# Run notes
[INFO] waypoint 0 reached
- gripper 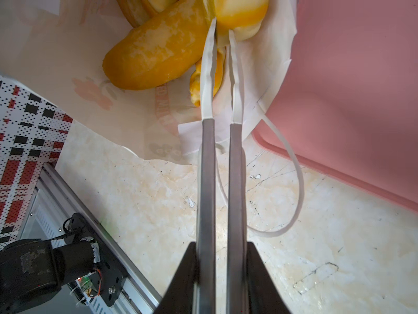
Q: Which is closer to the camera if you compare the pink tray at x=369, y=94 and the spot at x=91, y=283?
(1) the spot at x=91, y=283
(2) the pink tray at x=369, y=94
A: 2
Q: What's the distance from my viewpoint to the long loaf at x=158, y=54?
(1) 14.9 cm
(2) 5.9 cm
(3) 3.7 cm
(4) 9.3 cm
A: 1
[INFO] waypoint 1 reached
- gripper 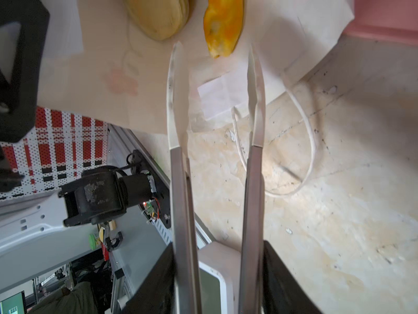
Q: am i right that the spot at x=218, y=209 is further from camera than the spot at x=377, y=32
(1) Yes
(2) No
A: 1
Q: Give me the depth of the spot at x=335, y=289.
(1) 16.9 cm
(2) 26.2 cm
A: 1
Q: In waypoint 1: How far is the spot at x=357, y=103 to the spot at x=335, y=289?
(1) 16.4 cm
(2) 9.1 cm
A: 1
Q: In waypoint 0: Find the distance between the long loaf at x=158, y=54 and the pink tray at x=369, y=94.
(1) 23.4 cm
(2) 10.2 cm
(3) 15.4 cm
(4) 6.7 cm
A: 1
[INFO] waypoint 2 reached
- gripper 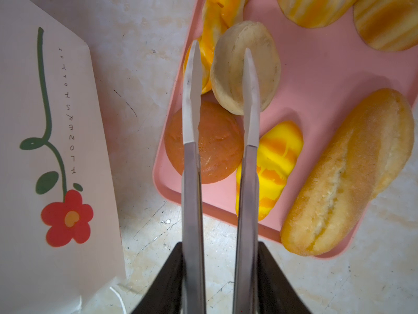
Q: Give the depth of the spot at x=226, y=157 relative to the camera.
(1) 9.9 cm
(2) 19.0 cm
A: 2
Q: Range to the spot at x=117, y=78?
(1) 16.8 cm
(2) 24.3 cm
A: 2
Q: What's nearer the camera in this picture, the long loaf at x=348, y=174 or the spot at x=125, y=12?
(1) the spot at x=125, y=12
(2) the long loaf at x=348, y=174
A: 2
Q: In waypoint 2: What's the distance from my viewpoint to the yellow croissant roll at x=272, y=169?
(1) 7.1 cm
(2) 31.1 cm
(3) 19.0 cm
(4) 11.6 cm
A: 3
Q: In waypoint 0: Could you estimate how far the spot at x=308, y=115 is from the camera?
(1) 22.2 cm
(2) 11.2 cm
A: 1
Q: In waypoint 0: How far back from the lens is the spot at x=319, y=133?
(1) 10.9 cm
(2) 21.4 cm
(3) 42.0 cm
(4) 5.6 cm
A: 2
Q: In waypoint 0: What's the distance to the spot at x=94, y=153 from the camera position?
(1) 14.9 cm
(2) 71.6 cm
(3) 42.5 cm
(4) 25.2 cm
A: 3
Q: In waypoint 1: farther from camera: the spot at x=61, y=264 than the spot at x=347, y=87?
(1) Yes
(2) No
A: 1
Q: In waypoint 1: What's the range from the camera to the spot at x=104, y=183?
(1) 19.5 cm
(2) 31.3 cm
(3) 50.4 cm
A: 2
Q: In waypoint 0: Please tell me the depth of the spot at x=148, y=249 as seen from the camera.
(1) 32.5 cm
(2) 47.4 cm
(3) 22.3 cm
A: 1
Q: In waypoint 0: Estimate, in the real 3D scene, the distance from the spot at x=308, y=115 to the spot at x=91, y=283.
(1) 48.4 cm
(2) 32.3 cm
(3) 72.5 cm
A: 1
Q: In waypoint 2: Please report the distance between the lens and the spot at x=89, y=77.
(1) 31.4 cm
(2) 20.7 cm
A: 2
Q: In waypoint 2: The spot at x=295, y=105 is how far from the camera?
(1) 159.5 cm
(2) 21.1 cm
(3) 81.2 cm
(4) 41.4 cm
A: 2
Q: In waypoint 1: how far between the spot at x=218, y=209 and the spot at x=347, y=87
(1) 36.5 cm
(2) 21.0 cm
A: 2
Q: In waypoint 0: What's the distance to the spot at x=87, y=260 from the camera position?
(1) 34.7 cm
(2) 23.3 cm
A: 1
